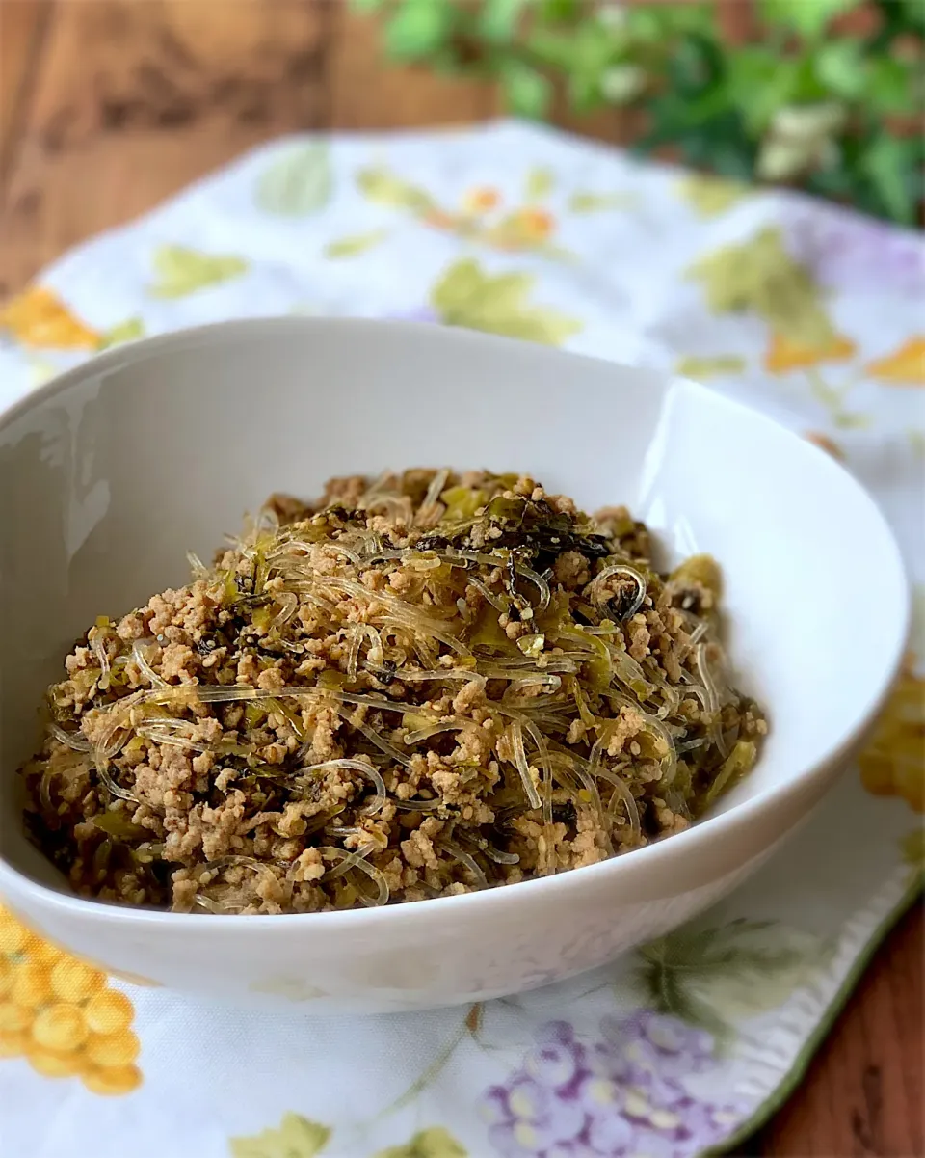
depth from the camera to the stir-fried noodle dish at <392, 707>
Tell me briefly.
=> Around 33.9 cm.
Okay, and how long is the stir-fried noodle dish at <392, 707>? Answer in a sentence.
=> It comes to about 13.5 cm.
